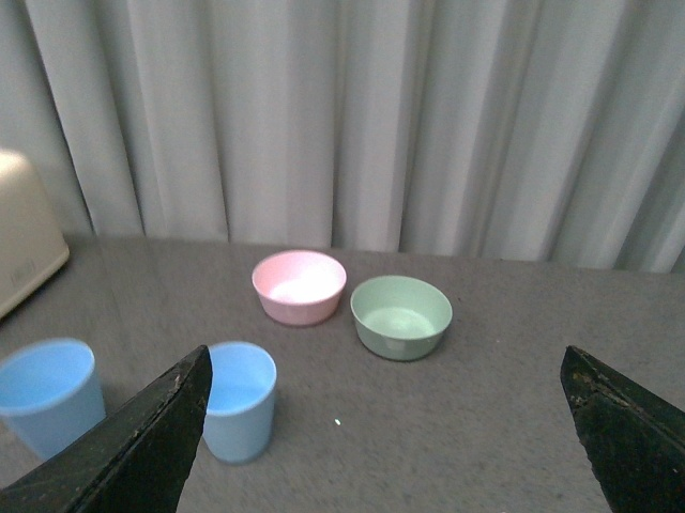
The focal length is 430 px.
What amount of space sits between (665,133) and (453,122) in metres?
0.292

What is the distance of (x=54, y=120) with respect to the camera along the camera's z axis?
61.4 cm

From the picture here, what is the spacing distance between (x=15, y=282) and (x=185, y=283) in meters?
0.203

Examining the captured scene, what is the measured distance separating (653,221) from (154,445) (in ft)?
2.687

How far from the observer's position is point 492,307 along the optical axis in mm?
583

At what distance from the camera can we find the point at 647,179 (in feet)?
2.055

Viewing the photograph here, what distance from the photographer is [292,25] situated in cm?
52.5

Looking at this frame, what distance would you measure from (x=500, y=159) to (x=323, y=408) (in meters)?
0.464

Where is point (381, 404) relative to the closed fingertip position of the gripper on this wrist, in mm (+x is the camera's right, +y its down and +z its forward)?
(31, 124, 334)

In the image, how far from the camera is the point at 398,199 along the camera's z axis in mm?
662

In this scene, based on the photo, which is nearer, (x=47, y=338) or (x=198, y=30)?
(x=47, y=338)

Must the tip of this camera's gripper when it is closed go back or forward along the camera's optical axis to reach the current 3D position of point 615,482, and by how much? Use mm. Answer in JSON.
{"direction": "back", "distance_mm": 18}

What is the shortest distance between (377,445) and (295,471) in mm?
78

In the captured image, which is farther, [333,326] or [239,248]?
[239,248]

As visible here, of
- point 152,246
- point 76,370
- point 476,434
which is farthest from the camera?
point 152,246

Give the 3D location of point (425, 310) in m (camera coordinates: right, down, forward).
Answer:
(0.104, 0.062, 0.538)

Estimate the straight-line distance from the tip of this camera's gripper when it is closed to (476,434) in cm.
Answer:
36.1

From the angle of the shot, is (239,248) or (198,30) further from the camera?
(239,248)

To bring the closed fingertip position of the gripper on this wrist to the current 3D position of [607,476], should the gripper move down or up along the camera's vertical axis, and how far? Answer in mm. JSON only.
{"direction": "down", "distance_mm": 21}

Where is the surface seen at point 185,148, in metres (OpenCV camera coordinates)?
(-0.230, -0.166, 0.620)

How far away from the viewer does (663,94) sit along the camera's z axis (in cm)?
57.1

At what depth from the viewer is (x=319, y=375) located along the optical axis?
46.5 centimetres

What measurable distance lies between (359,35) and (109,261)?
48.8cm

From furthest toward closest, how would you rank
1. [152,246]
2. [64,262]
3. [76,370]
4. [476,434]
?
[152,246] → [64,262] → [476,434] → [76,370]

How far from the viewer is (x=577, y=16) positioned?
0.536 metres

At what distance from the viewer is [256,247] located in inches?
27.48

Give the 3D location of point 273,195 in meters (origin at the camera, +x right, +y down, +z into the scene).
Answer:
(-0.108, -0.104, 0.664)
